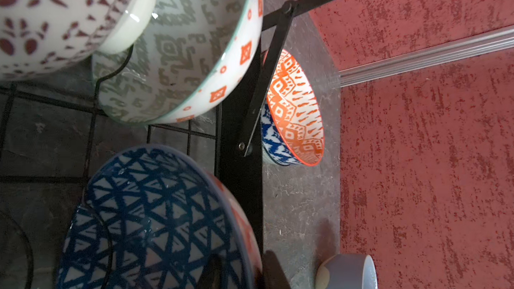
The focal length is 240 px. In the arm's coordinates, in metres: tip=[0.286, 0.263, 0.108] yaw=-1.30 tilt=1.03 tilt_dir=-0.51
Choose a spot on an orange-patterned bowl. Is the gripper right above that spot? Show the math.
Orange-patterned bowl: pixel (290, 115)
Spot straight below the gripper: (134, 238)
Error right in the picture ≈ 0.182 m
Error up in the picture ≈ 0.104 m
Picture right, in the arm's axes = (cos(yaw), sin(yaw)) = (cos(-1.30), sin(-1.30)) = (0.267, -0.964)
Picture up, in the arm's axes = (-sin(yaw), cos(yaw)) = (0.964, 0.267)
Move = error right × picture right + error up × picture up = 0.182 × (0.267, -0.964) + 0.104 × (0.964, 0.267) = (0.149, -0.148) m
New position = tip + move = (0.286, 0.263) + (0.149, -0.148) = (0.435, 0.115) m
Distance to move = √(0.149² + (-0.148)²) = 0.210 m
Lined up (within 0.02 m)? 0.210 ≥ 0.02, so no
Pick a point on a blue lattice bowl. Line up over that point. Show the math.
Blue lattice bowl: pixel (167, 212)
Spot straight below the gripper: (134, 238)
Error right in the picture ≈ 0.008 m
Error up in the picture ≈ 0.015 m
Picture right, in the arm's axes = (cos(yaw), sin(yaw)) = (cos(-1.30), sin(-1.30)) = (0.267, -0.964)
Picture up, in the arm's axes = (-sin(yaw), cos(yaw)) = (0.964, 0.267)
Move = error right × picture right + error up × picture up = 0.008 × (0.267, -0.964) + 0.015 × (0.964, 0.267) = (0.017, -0.004) m
New position = tip + move = (0.286, 0.263) + (0.017, -0.004) = (0.303, 0.259) m
Distance to move = √(0.017² + (-0.004)²) = 0.017 m
Lined up already (within 0.02 m)? 0.017 < 0.02, so yes
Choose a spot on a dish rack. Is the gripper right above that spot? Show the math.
Dish rack: pixel (238, 164)
Spot straight below the gripper: (134, 238)
Error right in the picture ≈ 0.074 m
Error up in the picture ≈ 0.044 m
Picture right, in the arm's axes = (cos(yaw), sin(yaw)) = (cos(-1.30), sin(-1.30)) = (0.267, -0.964)
Picture up, in the arm's axes = (-sin(yaw), cos(yaw)) = (0.964, 0.267)
Move = error right × picture right + error up × picture up = 0.074 × (0.267, -0.964) + 0.044 × (0.964, 0.267) = (0.062, -0.060) m
New position = tip + move = (0.286, 0.263) + (0.062, -0.060) = (0.348, 0.203) m
Distance to move = √(0.062² + (-0.060)²) = 0.086 m
Lined up (within 0.02 m)? 0.086 ≥ 0.02, so no
